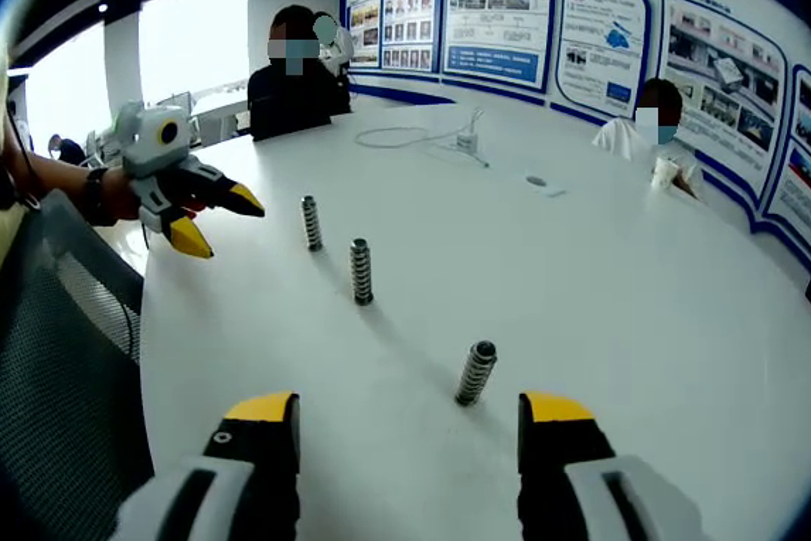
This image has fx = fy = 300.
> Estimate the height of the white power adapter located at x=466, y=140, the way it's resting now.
It stands 4.2 cm high.
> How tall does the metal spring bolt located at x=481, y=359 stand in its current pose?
It stands 5.8 cm high.
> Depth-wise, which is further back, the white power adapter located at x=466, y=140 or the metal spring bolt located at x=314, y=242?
The white power adapter is the farther one.
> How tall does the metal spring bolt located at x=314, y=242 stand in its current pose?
I'd say 5.5 cm.
